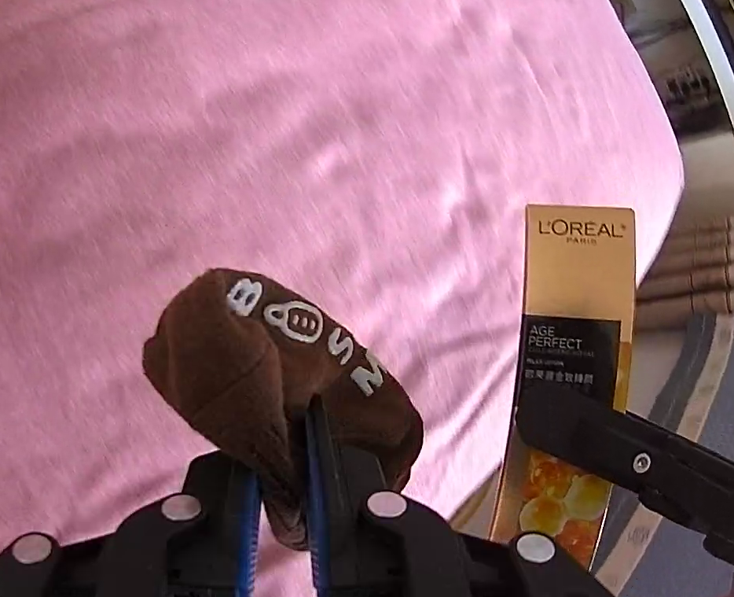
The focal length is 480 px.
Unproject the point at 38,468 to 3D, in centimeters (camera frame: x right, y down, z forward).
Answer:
(-14.5, 7.9, 17.2)

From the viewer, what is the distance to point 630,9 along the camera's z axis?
4.011 feet

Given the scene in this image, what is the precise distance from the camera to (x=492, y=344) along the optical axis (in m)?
0.33

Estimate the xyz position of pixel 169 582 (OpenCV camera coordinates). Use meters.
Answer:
(-0.028, 0.044, 0.061)

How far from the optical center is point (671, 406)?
2.795 ft

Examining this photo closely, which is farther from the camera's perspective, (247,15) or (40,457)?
(247,15)

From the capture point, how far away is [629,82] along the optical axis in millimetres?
533

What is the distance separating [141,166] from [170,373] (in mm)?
161

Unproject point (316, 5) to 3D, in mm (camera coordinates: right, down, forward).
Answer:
(-26, -191, 274)

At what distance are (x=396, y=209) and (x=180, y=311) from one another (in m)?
0.22

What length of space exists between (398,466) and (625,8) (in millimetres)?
1734

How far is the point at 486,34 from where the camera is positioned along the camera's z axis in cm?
36.9

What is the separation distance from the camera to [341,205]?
0.894ft

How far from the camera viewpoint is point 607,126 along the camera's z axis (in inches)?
18.25

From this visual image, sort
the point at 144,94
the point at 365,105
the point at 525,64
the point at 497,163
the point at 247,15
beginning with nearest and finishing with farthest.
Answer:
1. the point at 144,94
2. the point at 247,15
3. the point at 365,105
4. the point at 497,163
5. the point at 525,64

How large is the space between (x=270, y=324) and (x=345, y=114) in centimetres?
21.3

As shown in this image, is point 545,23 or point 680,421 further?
point 680,421

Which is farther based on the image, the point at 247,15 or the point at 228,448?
the point at 247,15

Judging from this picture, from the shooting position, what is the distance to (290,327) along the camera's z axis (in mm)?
105

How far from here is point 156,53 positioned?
21.5 centimetres

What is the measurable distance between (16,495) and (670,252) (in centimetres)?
137.0

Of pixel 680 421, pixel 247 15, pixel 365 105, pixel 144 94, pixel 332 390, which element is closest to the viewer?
pixel 332 390

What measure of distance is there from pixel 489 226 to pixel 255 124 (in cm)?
18.1
